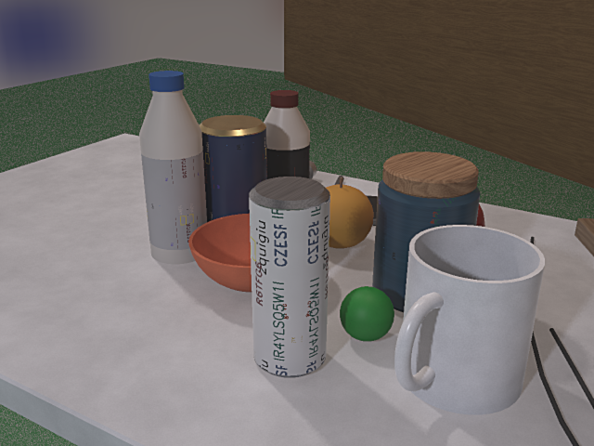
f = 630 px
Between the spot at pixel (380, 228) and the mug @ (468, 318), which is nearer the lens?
The mug @ (468, 318)
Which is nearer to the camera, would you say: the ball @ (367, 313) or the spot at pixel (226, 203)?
The ball @ (367, 313)
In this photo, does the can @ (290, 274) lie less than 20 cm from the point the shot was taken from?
No
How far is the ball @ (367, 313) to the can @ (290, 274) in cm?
~8.5 cm
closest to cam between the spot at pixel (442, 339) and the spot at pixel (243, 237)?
The spot at pixel (442, 339)
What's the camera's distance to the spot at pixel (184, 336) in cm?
~49.1 cm
